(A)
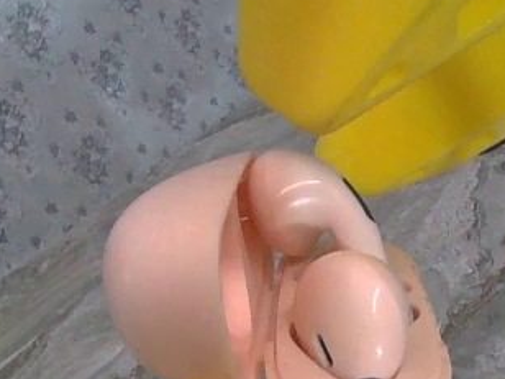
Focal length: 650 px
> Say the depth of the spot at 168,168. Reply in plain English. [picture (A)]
The z-distance from the camera to the spot at 168,168 is 0.664 metres.
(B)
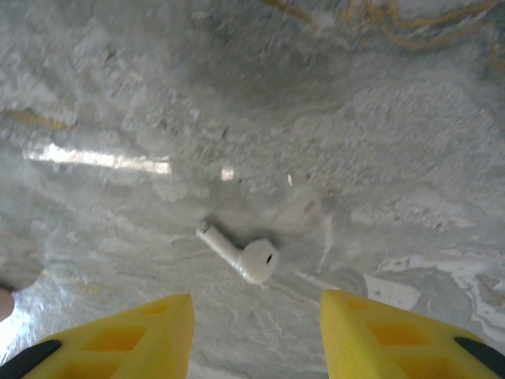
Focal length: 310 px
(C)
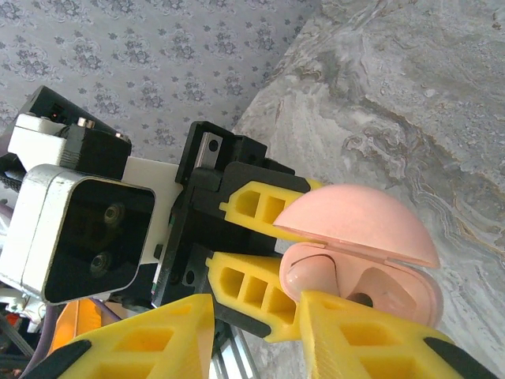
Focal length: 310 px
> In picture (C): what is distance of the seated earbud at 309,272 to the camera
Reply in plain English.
Measured from the camera, the seated earbud at 309,272 is 0.100 metres away.
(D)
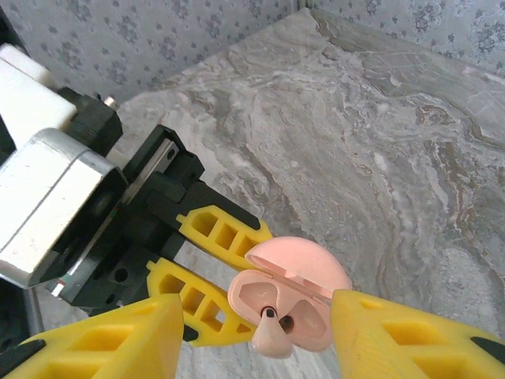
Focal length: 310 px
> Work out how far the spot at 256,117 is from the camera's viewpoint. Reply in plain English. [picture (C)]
The depth of the spot at 256,117 is 0.602 metres.
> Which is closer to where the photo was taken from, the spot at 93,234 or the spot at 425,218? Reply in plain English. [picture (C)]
Comparing how far the spot at 93,234 and the spot at 425,218 are from the camera, the nearer is the spot at 93,234.
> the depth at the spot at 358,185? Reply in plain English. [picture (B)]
The distance from the camera to the spot at 358,185 comes out to 0.105 metres.
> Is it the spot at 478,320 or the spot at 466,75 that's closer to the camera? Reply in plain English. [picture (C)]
Looking at the spot at 478,320 and the spot at 466,75, the camera sits closer to the spot at 478,320.
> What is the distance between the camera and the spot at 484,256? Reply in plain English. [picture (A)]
The distance between the lens and the spot at 484,256 is 0.389 metres.
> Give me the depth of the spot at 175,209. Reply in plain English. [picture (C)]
The scene depth at the spot at 175,209 is 0.162 metres.
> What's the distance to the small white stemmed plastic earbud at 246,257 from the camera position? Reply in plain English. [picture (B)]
The scene depth at the small white stemmed plastic earbud at 246,257 is 0.116 metres.
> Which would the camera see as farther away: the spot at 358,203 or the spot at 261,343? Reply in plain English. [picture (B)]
Between the spot at 261,343 and the spot at 358,203, the one that lies farther from the camera is the spot at 261,343.
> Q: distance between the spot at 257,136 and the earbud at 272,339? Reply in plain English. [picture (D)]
A string stretched from the spot at 257,136 to the earbud at 272,339 would measure 0.389 metres.
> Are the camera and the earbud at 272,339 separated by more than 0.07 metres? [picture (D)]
yes
